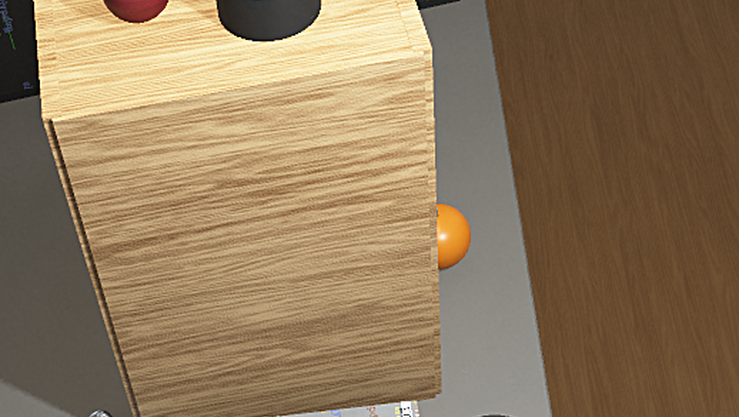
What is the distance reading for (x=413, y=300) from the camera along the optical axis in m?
1.218

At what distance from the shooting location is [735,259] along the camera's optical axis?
2.595 metres

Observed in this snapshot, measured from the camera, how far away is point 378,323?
1.231 m

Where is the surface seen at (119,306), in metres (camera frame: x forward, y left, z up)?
(1.151, 0.199, -0.077)

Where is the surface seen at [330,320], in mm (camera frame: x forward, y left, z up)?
(1215, 33, -93)

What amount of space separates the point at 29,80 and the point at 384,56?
0.600 metres

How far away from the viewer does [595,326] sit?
8.237 ft

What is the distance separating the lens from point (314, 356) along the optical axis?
124.6 centimetres

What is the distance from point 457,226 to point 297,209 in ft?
1.031

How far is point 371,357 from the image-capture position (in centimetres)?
126.3

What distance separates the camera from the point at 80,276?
1.447 m

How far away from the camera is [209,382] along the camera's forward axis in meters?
1.243

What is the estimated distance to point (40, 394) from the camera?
53.13 inches

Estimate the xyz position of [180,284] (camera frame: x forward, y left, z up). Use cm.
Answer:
(114.7, 14.9, -6.0)
